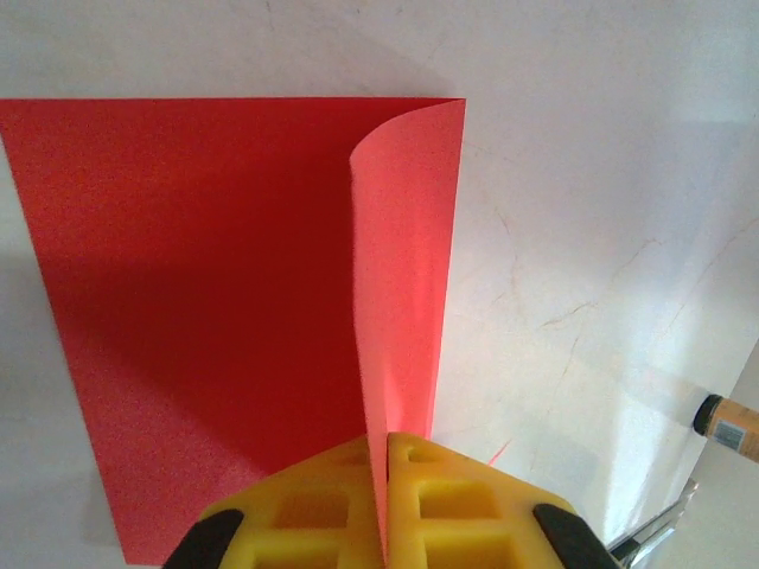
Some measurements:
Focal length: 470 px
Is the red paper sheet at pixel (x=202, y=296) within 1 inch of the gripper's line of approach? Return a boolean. false
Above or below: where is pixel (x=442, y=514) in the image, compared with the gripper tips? below
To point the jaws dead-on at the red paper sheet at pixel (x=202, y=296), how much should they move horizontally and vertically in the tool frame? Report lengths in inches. 1.5 inches to the left, 1.1 inches up
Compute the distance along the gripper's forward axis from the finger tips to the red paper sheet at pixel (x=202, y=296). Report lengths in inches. 0.6 inches
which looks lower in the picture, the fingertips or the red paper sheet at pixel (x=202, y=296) the fingertips
